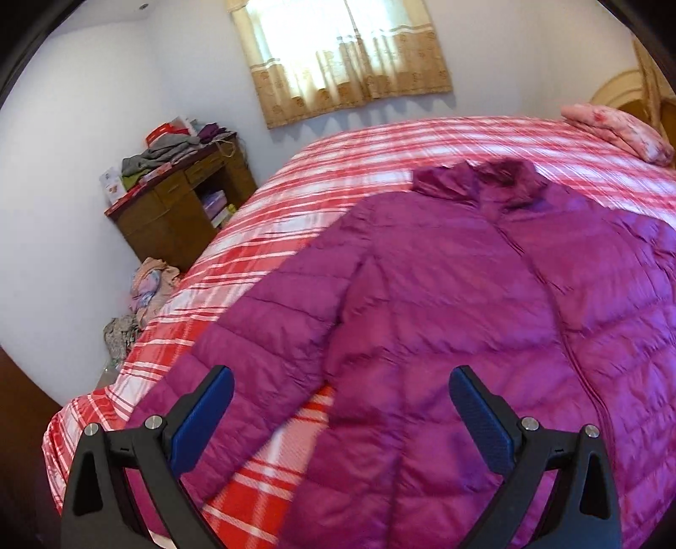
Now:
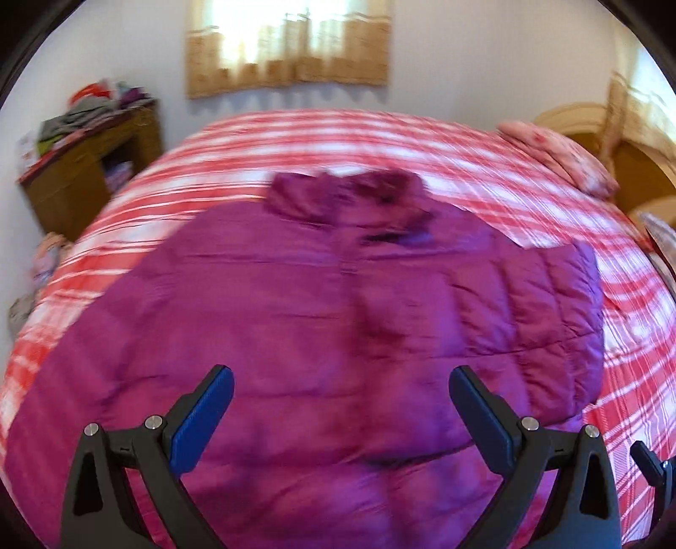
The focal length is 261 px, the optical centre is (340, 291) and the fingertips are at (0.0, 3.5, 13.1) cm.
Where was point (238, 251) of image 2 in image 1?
[414, 221]
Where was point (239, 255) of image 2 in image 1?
[416, 223]
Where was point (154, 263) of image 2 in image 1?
[332, 238]
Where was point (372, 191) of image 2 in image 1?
[494, 177]
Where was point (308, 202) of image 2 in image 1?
[453, 185]
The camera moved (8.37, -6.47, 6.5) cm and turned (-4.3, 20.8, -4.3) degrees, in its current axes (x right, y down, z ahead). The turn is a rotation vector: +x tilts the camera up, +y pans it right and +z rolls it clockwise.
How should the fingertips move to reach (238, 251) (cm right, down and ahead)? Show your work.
Same point in image 1: (414, 221)
Lens distortion: too large to triangulate
Estimated depth: about 23.9 cm
Right of the camera: about -9.9 cm
Down from the camera: about -3.9 cm
Offset = (right, down, depth) - fingertips = (-9.9, -3.9, 23.9) - (0.0, 3.5, 13.1) = (-9.9, -7.4, 10.8) cm
Between the fingers? no
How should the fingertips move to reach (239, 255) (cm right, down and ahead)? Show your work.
Same point in image 1: (416, 223)
Lens distortion: too large to triangulate
Estimated depth: about 23.5 cm
Right of the camera: about -9.6 cm
Down from the camera: about -3.4 cm
Offset = (right, down, depth) - fingertips = (-9.6, -3.4, 23.5) - (0.0, 3.5, 13.1) = (-9.6, -6.9, 10.4) cm
Between the fingers? no
